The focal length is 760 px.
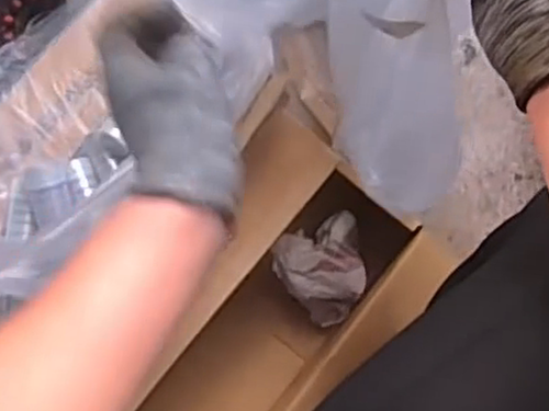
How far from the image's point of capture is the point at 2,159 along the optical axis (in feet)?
2.521

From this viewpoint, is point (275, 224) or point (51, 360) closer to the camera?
point (51, 360)

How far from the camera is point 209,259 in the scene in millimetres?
473

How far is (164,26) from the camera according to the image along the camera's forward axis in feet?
1.689

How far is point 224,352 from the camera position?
2.832ft

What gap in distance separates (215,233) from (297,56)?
431 mm

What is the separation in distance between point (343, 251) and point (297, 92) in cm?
20.2

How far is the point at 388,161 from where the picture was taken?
598 millimetres

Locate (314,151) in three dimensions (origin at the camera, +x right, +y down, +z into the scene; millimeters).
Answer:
(38, -51, 720)

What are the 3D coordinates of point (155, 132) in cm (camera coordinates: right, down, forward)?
(-7.0, -4.4, 45.6)

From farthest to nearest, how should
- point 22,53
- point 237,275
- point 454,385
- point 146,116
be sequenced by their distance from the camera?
point 22,53
point 237,275
point 146,116
point 454,385

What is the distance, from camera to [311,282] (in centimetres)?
76.7

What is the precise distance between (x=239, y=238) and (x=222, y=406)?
0.778 ft

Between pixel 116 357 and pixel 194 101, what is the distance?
15.0 centimetres

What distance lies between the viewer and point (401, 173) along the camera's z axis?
0.601 metres

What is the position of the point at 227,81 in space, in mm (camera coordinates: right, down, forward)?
(-42, -114, 699)

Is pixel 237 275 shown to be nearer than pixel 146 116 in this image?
No

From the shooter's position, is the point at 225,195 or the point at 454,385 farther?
the point at 225,195

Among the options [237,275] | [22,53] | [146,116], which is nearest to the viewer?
[146,116]

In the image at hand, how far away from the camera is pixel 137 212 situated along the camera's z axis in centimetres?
44.3

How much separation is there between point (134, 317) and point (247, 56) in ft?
1.080

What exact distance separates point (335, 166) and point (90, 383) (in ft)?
1.173

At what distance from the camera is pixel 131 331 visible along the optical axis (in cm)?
44.0
